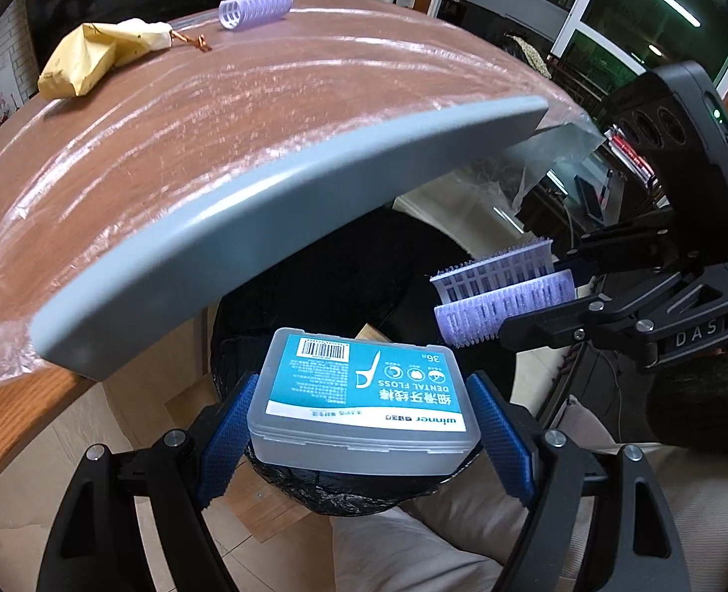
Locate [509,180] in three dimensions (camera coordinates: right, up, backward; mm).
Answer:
(233, 185, -424)

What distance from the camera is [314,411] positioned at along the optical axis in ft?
0.29

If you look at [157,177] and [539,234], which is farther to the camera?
[539,234]

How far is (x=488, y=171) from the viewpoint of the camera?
0.45 m

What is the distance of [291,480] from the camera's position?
0.15 metres

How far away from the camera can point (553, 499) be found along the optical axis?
48 millimetres

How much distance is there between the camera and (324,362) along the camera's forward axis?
0.11 metres

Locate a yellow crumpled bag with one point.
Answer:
(93, 55)

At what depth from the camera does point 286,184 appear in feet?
0.26

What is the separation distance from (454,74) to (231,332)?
25.6 cm

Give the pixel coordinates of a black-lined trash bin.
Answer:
(327, 284)

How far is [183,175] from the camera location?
96 mm

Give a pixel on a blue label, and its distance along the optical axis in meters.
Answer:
[366,398], 0.097 meters

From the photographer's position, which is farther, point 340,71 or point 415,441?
point 340,71

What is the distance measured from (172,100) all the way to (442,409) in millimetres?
203

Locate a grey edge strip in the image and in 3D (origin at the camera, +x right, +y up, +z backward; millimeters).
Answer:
(266, 223), at (-28, 21, -83)

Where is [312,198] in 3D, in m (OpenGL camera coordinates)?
(-0.016, 0.030, -0.089)

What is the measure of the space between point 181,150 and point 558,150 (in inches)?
17.50

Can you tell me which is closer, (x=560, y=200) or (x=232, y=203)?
(x=232, y=203)

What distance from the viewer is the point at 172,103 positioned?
119 mm

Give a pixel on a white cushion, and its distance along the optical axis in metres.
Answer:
[415,561], 0.188 metres

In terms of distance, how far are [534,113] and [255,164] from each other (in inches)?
6.84
